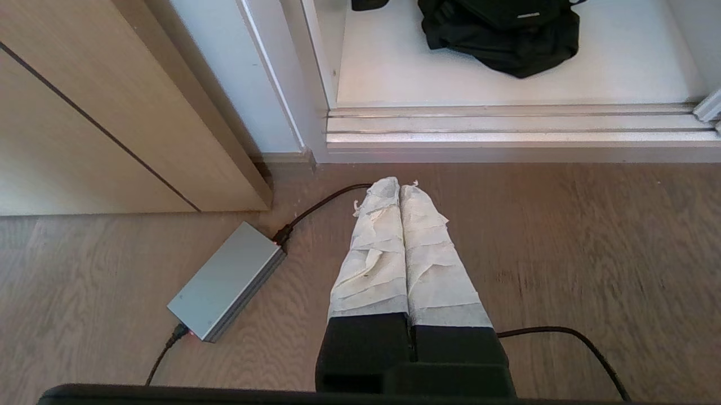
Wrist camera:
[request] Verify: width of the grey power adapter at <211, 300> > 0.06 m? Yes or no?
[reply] yes
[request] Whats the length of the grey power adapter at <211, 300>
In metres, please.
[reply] That's around 0.205 m.
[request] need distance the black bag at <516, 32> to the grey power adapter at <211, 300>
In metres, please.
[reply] Approximately 0.805 m.
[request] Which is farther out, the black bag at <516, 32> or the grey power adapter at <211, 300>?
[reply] The more distant is the black bag.
